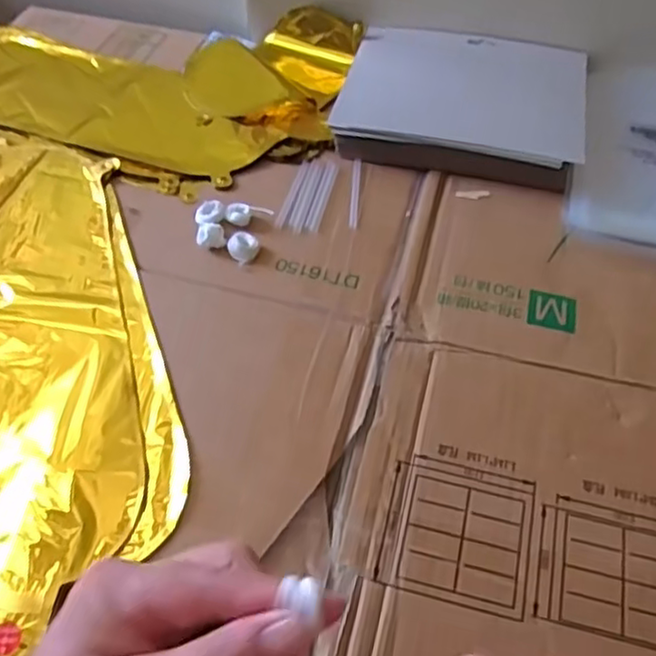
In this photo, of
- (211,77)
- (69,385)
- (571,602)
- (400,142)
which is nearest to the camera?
(571,602)

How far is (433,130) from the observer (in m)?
0.573

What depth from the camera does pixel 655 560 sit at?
0.375 m

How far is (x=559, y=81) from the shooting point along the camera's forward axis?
0.602m

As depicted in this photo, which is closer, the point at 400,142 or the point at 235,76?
the point at 400,142

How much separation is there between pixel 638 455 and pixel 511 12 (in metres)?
0.490

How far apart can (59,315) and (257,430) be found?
0.170 meters

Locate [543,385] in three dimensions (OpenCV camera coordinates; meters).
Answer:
(0.143, 0.038, 0.441)

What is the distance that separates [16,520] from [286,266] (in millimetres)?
249

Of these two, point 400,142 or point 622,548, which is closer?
point 622,548

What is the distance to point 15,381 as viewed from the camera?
17.16 inches

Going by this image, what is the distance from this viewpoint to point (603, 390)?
17.22 inches

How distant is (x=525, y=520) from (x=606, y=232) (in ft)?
0.849

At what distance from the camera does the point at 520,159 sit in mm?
556

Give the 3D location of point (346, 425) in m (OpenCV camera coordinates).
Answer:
(0.012, 0.062, 0.424)

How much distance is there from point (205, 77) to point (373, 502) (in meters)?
0.451

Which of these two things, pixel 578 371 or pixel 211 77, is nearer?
pixel 578 371

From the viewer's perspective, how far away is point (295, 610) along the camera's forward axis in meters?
0.216

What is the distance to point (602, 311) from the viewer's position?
1.570ft

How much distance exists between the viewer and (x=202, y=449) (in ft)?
1.346

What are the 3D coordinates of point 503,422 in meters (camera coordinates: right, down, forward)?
(0.112, 0.060, 0.425)

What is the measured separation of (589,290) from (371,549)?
0.254 m

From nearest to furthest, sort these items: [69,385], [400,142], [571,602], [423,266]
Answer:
[571,602] → [69,385] → [423,266] → [400,142]
